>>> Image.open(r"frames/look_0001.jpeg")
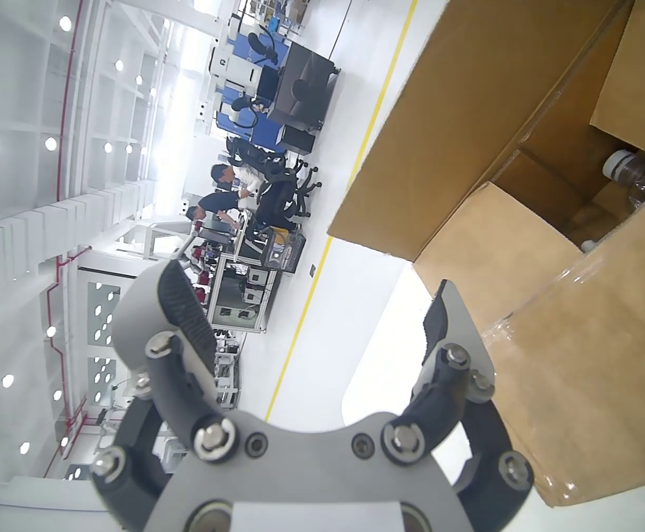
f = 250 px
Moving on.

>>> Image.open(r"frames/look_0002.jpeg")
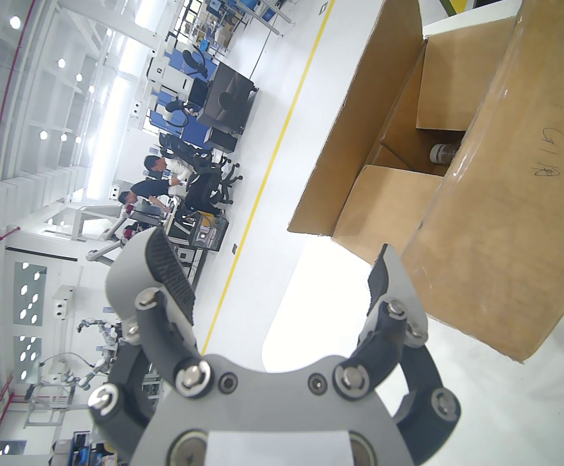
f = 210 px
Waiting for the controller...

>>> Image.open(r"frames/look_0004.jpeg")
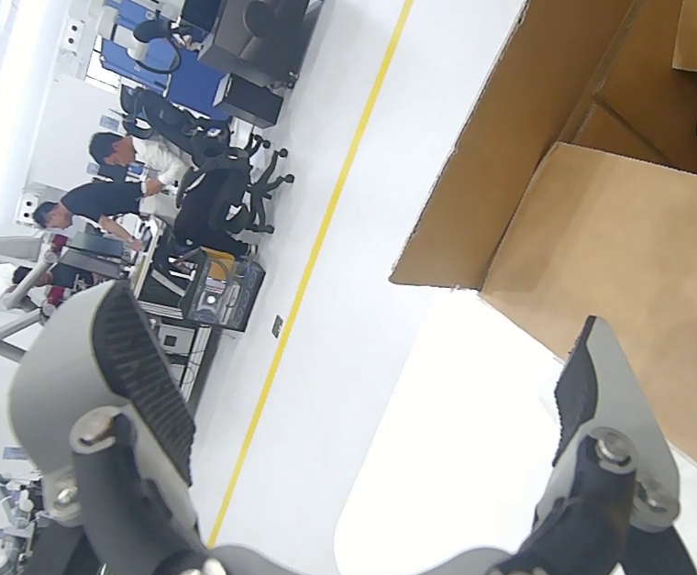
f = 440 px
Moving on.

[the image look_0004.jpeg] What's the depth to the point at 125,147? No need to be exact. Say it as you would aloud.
Two hundred seventy-seven centimetres.
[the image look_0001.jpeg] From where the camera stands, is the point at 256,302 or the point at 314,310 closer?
The point at 314,310.
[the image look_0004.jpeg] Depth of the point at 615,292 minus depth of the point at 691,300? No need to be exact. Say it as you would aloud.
Three centimetres.
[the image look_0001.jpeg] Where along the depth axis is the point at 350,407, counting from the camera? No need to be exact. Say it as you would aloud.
Sixty-one centimetres.
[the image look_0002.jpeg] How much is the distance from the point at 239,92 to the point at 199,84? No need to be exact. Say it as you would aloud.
Sixty-five centimetres.
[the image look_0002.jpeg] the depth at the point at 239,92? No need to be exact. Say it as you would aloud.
Three hundred seventeen centimetres.
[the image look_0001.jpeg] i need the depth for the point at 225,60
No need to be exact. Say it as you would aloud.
Two hundred ninety-five centimetres.
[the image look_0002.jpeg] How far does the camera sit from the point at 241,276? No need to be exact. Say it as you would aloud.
Two hundred twenty-eight centimetres.
